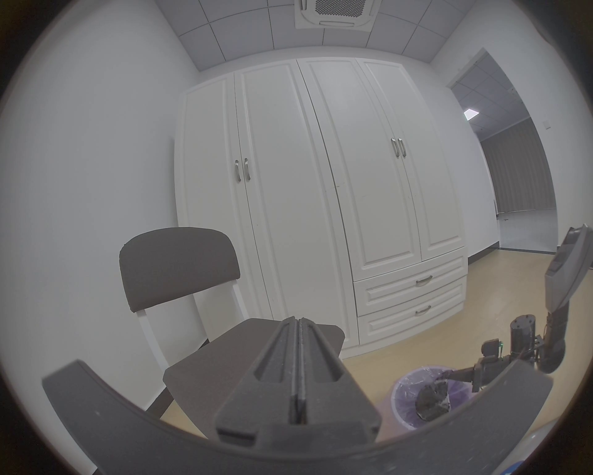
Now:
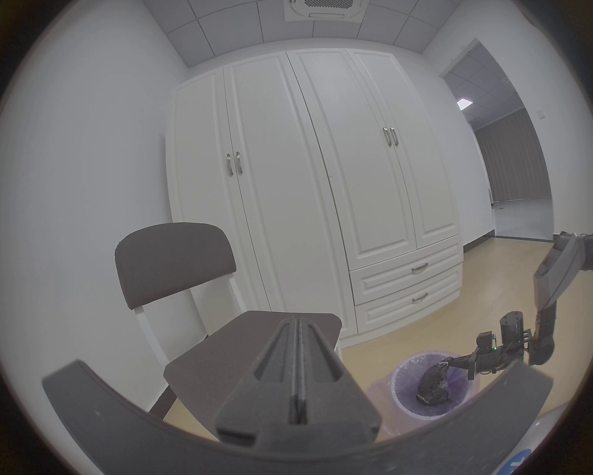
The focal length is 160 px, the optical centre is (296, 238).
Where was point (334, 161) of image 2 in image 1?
[342, 171]
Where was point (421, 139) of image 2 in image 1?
[428, 151]
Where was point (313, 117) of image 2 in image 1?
[322, 127]
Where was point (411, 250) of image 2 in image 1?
[416, 263]
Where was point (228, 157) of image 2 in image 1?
[236, 163]
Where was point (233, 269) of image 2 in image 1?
[237, 276]
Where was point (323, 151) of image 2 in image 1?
[331, 161]
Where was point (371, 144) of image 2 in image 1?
[379, 155]
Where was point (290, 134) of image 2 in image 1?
[298, 143]
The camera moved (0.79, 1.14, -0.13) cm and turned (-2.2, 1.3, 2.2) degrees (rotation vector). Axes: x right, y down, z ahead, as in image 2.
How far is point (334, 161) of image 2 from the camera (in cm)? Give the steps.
In image 1: (342, 171)
Lens distortion: small
Without the rotation = (342, 171) rotated by (2.2, -1.3, -2.2) degrees = (336, 162)
Shift in x = 336 − 334 = 2 px, too small to triangulate
Estimated depth ≈ 68.3 cm
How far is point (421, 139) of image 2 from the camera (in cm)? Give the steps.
In image 1: (428, 151)
Lens distortion: too large to triangulate
Estimated depth ≈ 67.2 cm
